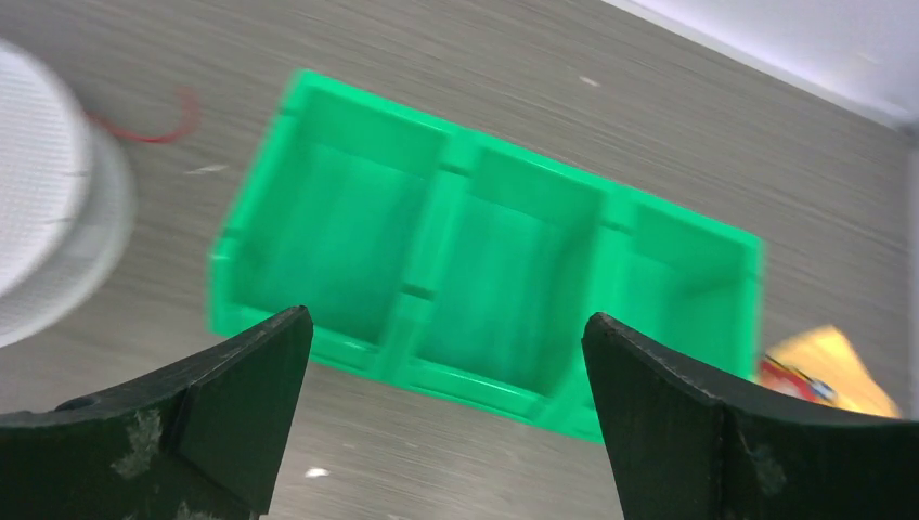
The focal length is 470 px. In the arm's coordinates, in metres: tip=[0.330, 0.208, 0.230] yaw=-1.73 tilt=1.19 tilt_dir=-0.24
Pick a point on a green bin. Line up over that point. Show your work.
Green bin: pixel (488, 272)
Going straight down, the gripper lands at: (397, 367)
Gap right in the image: about 0.075 m
Gap up in the image: about 0.082 m
Image right, in the arm's axes = (cos(yaw), sin(yaw)) = (cos(-1.73), sin(-1.73)) = (-0.159, -0.987)
Image up, in the arm's axes = (-sin(yaw), cos(yaw)) = (0.987, -0.159)
Move = gap right * image right + gap up * image up = 0.075 * (-0.159, -0.987) + 0.082 * (0.987, -0.159) = (0.069, -0.087) m
Target = tip + move = (0.330, 0.208) + (0.069, -0.087) = (0.399, 0.121) m
Distance to move = sqrt(0.069^2 + (-0.087)^2) = 0.111 m
Lined up before the move (within 0.02 m)? 0.111 >= 0.02, so no
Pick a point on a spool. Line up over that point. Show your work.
Spool: pixel (43, 195)
Going straight down, the gripper lands at: (397, 367)
Gap right in the image: about -0.209 m
Gap up in the image: about 0.092 m
Image right, in the arm's axes = (cos(yaw), sin(yaw)) = (cos(-1.73), sin(-1.73)) = (-0.159, -0.987)
Image up, in the arm's axes = (-sin(yaw), cos(yaw)) = (0.987, -0.159)
Move = gap right * image right + gap up * image up = -0.209 * (-0.159, -0.987) + 0.092 * (0.987, -0.159) = (0.124, 0.192) m
Target = tip + move = (0.330, 0.208) + (0.124, 0.192) = (0.454, 0.400) m
Distance to move = sqrt(0.124^2 + 0.192^2) = 0.229 m
Lined up before the move (within 0.02 m)? 0.229 >= 0.02, so no
